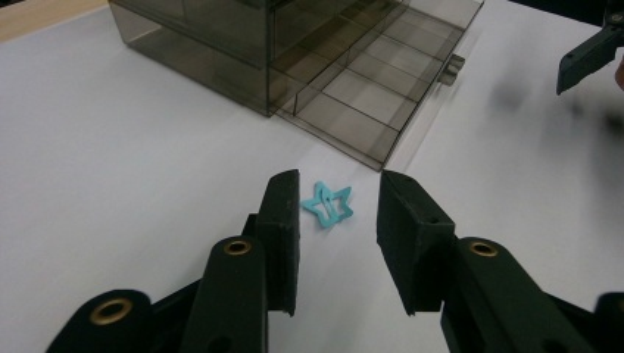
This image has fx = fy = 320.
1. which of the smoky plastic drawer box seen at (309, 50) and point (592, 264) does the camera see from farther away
the smoky plastic drawer box seen at (309, 50)
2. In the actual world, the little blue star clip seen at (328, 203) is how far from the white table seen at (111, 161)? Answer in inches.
approx. 4.8in
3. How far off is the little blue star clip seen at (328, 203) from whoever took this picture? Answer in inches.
approx. 6.8in
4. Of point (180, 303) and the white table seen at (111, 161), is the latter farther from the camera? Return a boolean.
true
